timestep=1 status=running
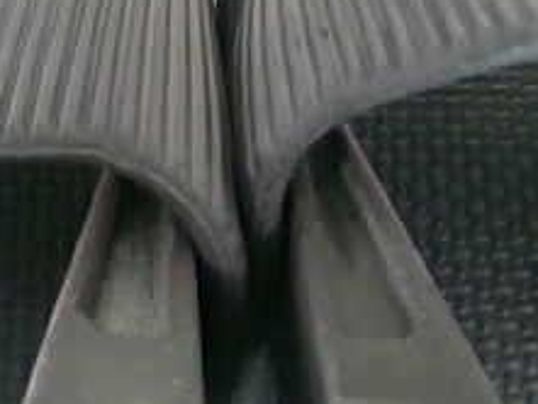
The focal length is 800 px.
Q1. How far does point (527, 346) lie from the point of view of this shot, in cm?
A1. 10.8

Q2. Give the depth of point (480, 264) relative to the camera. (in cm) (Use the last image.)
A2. 11.2

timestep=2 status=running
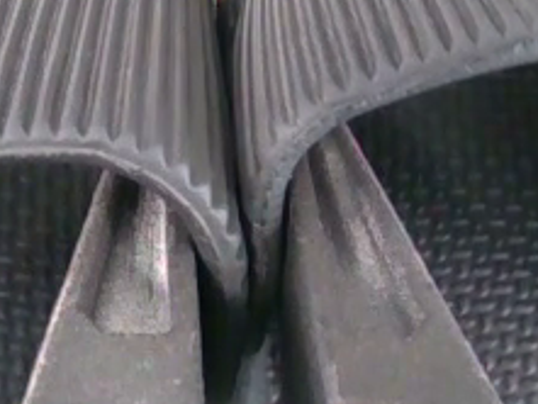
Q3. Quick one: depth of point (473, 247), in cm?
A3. 11.8

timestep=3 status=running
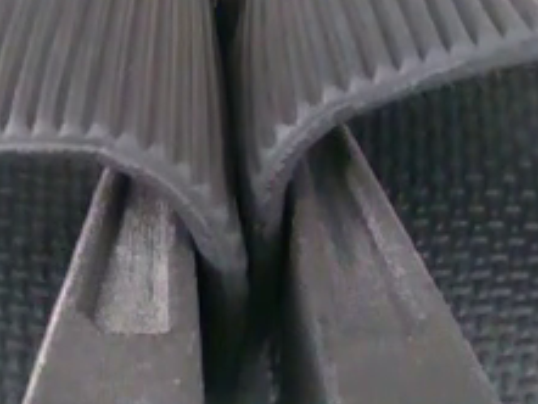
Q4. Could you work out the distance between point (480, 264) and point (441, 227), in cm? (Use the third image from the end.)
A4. 0.7

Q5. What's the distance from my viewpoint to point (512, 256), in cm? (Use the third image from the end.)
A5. 11.3

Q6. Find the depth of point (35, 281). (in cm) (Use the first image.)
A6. 10.6

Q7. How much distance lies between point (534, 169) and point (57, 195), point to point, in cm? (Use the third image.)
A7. 7.2

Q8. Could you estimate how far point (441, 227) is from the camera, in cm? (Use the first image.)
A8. 11.3

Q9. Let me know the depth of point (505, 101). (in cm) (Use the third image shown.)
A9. 12.5

